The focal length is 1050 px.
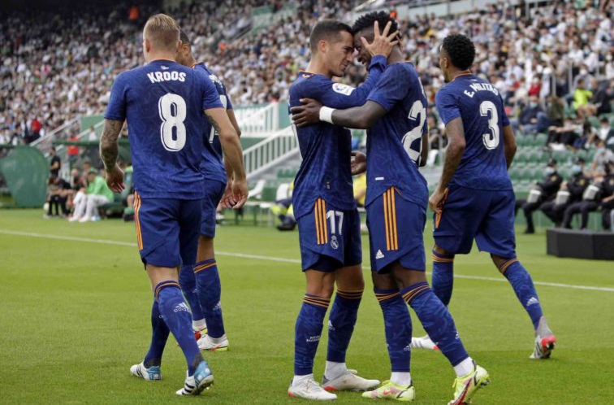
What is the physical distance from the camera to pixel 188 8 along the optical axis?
5369cm

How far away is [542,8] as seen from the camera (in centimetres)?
3256

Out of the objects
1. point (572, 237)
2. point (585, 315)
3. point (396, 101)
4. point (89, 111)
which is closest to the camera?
point (396, 101)

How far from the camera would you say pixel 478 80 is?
779 centimetres

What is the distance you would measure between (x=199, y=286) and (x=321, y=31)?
2.53 metres

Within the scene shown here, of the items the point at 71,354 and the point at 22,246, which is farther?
the point at 22,246

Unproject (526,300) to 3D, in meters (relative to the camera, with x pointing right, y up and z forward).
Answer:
(1.62, -0.72, 7.74)

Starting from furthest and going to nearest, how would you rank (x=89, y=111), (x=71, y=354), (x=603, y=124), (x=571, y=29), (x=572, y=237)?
(x=89, y=111) → (x=571, y=29) → (x=603, y=124) → (x=572, y=237) → (x=71, y=354)

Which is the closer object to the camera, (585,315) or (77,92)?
(585,315)

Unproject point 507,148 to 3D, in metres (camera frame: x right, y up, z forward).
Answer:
(1.54, 0.42, 8.12)

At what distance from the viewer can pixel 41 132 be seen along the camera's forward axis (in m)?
48.3

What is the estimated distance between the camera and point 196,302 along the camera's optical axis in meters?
8.16

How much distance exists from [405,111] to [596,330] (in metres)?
3.65

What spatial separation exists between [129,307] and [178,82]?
4234 mm

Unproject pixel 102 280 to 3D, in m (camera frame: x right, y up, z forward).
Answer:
(-2.44, -0.94, 12.57)

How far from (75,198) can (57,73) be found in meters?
29.4

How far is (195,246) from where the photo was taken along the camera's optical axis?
258 inches

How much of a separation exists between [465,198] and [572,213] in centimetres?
1268

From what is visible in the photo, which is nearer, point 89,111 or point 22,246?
point 22,246

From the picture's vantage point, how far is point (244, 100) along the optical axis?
3934 cm

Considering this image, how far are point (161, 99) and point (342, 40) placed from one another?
1.13m

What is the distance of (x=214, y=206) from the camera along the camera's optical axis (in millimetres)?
8117

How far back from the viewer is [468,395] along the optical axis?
18.9 feet
